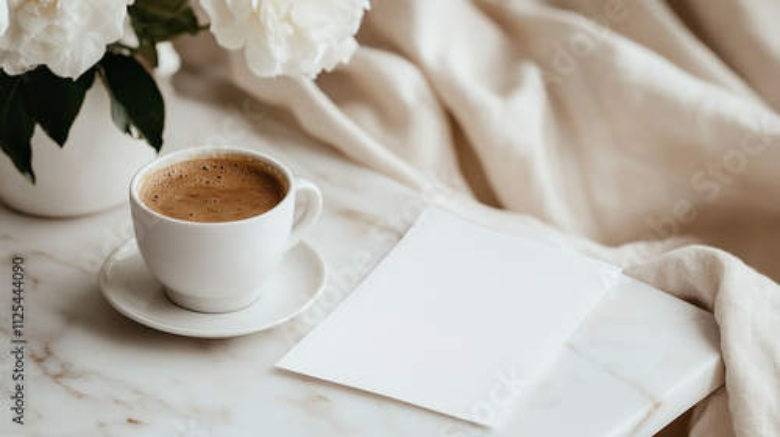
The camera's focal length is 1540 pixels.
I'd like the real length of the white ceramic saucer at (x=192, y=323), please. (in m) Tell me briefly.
Maybe 0.129 metres.
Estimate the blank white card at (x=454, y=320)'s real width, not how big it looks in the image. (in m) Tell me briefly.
Best guess: 0.132 metres.
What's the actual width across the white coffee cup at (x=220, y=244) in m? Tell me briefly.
Probably around 0.095 metres.
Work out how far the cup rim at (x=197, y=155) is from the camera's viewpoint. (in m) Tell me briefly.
Estimated at 0.927 metres.
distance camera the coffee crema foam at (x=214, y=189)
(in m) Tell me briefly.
About 0.905 metres from the camera.
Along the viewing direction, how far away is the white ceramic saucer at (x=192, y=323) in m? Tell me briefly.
I'd estimate 0.892 metres.
